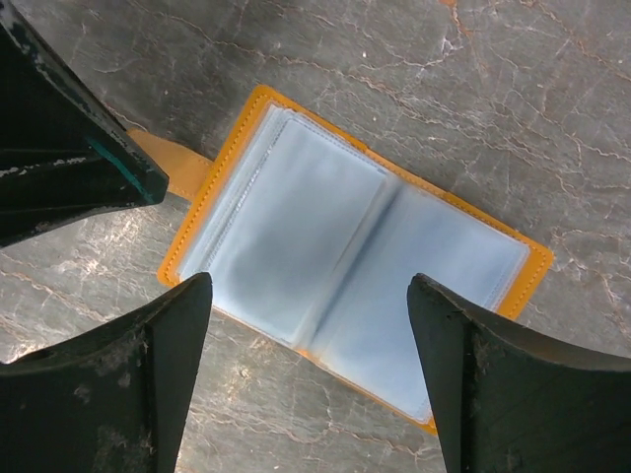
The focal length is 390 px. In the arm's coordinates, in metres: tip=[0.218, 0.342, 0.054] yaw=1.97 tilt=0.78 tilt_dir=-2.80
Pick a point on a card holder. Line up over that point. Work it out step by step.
Card holder: pixel (312, 232)
Where the gripper would land: (304, 269)
Offset right in the picture ≈ 0.003 m
Offset up in the picture ≈ 0.017 m
Picture right, in the arm's axes = (cos(yaw), sin(yaw)) = (cos(1.97), sin(1.97)) = (-0.389, 0.921)
Picture up, in the arm's axes = (-sin(yaw), cos(yaw)) = (-0.921, -0.389)
Move = offset right × picture right + offset up × picture up = 0.003 × (-0.389, 0.921) + 0.017 × (-0.921, -0.389) = (-0.017, -0.004) m
New position = tip + move = (0.218, 0.342) + (-0.017, -0.004) = (0.201, 0.338) m
Distance to move = √((-0.017)² + (-0.004)²) = 0.017 m
Lined up already (within 0.02 m)? 0.017 < 0.02, so yes
